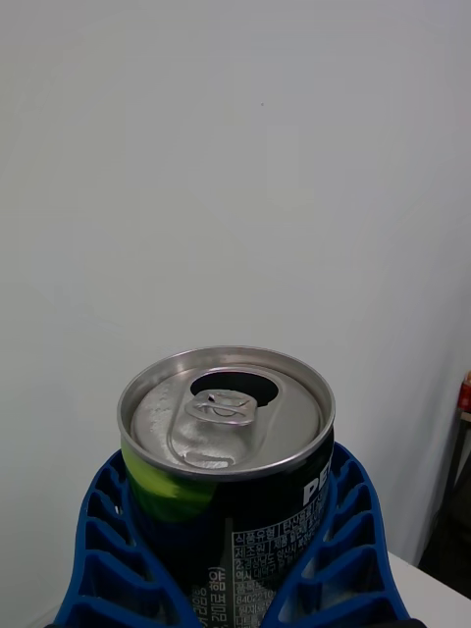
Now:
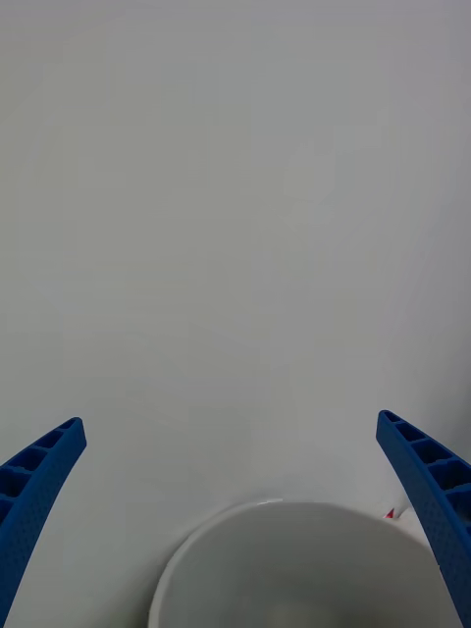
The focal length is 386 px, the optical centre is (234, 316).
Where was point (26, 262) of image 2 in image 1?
out of view
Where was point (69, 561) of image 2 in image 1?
out of view
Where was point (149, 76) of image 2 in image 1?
out of view
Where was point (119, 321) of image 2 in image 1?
out of view
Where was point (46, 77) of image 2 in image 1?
out of view
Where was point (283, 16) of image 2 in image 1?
out of view
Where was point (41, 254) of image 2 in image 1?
out of view
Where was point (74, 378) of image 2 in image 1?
out of view
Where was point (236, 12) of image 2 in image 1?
out of view
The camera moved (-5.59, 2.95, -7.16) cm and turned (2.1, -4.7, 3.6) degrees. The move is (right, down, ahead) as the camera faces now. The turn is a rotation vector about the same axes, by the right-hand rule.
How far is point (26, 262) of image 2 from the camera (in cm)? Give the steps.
Same point in image 1: out of view, so can't triangulate
Depth ≈ 18.1 cm
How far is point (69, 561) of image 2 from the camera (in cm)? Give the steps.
Same point in image 1: out of view, so can't triangulate
Depth ≈ 21.6 cm
